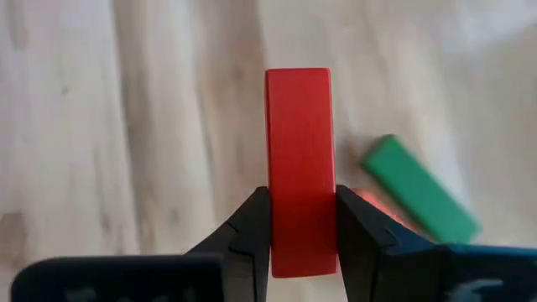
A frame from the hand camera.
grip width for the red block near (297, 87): 0.022 m
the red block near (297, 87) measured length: 0.072 m
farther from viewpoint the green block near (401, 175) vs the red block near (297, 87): the green block
